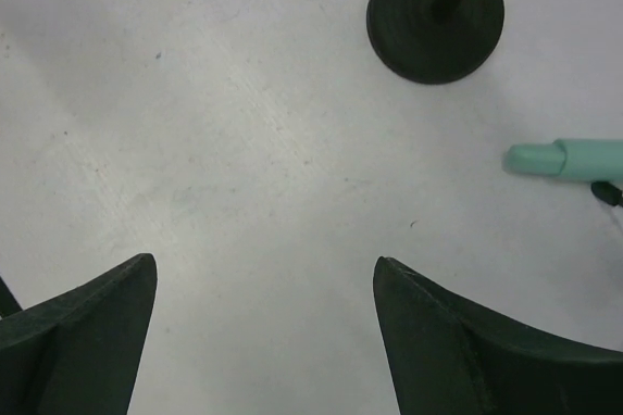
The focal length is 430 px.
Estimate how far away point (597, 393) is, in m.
0.050
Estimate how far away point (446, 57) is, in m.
0.339
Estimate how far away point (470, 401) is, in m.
0.077
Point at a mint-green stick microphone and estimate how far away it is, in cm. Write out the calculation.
Position in the image: (569, 156)
Endpoints: (563, 139), (563, 179)
Apparent span = 179 - 139 = 40 px
Actual span ≈ 3.1 cm
Depth = focal length × actual span / apparent span = 430 × 3.1 / 40 = 33.3 cm
